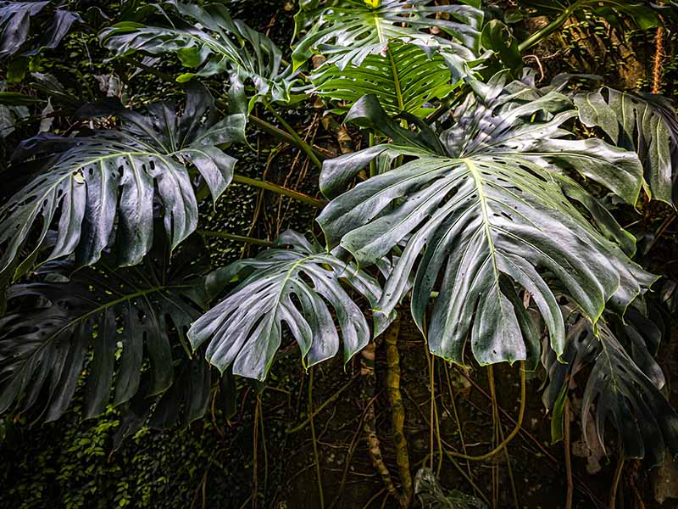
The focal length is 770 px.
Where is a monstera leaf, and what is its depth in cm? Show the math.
Position in the image: (488, 220)
Opposite edges: (323, 187), (653, 276)
Size in pixels = √((653 − 323)² + (276 − 187)²) = 342 px
True size ≈ 60.0 cm
Depth = focal length × true size ÷ size in pixels = 770 × 60.0 ÷ 342 = 135.1 cm
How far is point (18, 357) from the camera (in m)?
1.646
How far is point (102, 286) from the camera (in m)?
1.769
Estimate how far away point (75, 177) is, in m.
1.537
